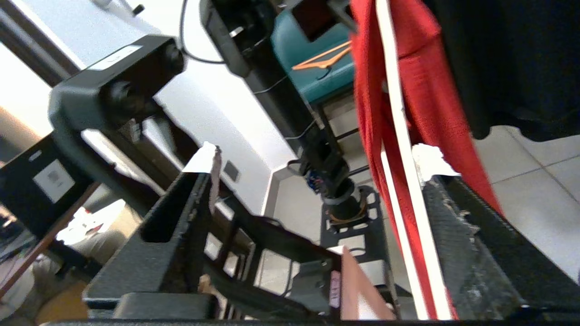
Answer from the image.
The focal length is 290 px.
| further back: the spot at 500,164 or the spot at 556,174 | The spot at 500,164 |
| the spot at 559,86 camera depth | 44.0 cm |
| depth to the spot at 370,193 | 69.1 cm |
| the spot at 319,184 distance from lens | 60.3 cm |
| camera-to-spot at 326,291 distance | 32.7 cm |
| the spot at 556,174 distance from the spot at 326,291 | 106.4 cm |
| the spot at 524,170 range from camera | 103.7 cm |
